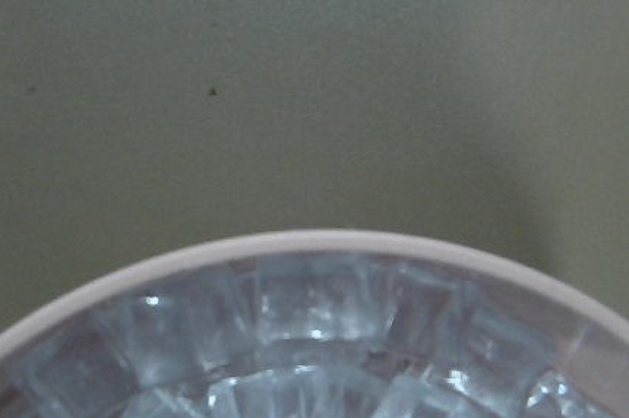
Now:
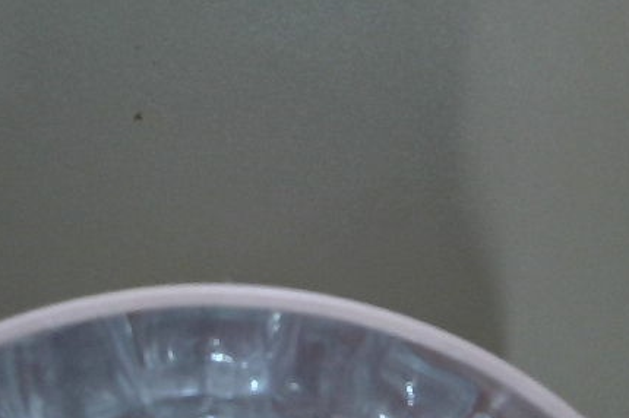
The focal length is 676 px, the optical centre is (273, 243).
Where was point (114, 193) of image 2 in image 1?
[189, 166]
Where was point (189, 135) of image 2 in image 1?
[262, 110]
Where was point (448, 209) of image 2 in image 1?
[510, 183]
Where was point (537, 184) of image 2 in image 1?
[596, 159]
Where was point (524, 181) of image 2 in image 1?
[584, 156]
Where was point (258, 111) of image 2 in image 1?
[328, 87]
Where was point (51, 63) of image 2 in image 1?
[131, 40]
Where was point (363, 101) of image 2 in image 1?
[430, 77]
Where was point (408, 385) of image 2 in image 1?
[490, 343]
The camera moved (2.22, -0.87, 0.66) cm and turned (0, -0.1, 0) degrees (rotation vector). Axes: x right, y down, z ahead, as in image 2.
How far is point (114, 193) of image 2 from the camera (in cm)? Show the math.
Match in image 1: (189, 166)
Lens distortion: small
Corrected for the turn = (189, 166) rotated by (0, 0.1, 0) degrees = (190, 166)
Parallax in x = 190 − 114 = 76 px
Pixels from centre = 190 − 273 = -83 px
Depth = (focal length × move right − pixels from centre × move ahead) ÷ parallax = (676 × 2.22 − (-83) × 0.66) ÷ 76 = (1500.72 − (-54.78)) ÷ 76 = 1555.5 ÷ 76 = 20.5 cm
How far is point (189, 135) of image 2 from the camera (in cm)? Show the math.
Match in image 1: (262, 110)
Lens distortion: small
Corrected for the turn = (262, 110) rotated by (0, 0.1, 0) degrees = (263, 110)
Parallax in x = 263 − 189 = 74 px
Pixels from centre = 263 − 273 = -10 px
Depth = (focal length × move right − pixels from centre × move ahead) ÷ parallax = (676 × 2.22 − (-10) × 0.66) ÷ 74 = (1500.72 − (-6.6)) ÷ 74 = 1507.32 ÷ 74 = 20.4 cm
